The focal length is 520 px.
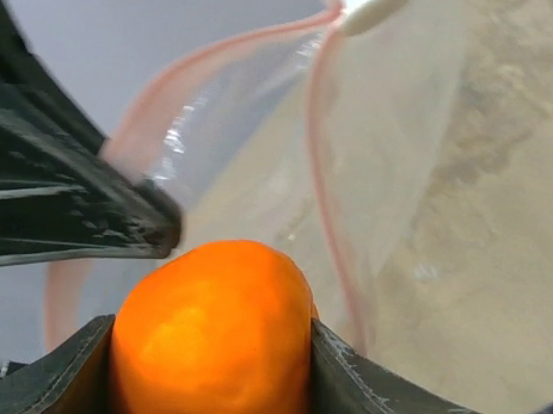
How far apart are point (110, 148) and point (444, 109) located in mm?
310

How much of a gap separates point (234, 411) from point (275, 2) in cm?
53.7

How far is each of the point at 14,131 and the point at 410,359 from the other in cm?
26.5

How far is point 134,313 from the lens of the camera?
0.120 metres

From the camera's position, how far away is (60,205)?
15.4cm

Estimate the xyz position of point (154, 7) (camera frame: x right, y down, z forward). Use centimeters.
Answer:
(-13.0, -21.3, 53.8)

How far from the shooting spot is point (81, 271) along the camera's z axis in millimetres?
201

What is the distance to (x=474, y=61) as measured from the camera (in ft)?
1.330

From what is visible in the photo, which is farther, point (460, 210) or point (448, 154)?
point (448, 154)

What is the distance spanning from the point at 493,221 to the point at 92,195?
0.255 metres

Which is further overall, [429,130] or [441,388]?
[429,130]

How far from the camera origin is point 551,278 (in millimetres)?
287

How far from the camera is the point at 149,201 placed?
156 mm

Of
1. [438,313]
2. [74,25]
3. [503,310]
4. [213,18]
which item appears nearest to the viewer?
[503,310]

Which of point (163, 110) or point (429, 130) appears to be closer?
point (163, 110)

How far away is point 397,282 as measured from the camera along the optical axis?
358mm

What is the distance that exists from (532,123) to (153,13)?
0.386 meters

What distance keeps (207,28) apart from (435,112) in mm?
281

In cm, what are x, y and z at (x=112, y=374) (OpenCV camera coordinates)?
(-3.8, 3.8, 11.6)

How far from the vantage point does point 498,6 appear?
414 millimetres

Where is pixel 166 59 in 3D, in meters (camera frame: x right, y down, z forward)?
(-0.124, -0.166, 0.569)

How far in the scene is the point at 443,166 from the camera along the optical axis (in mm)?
378

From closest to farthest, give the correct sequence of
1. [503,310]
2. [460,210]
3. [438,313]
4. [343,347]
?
[343,347]
[503,310]
[438,313]
[460,210]
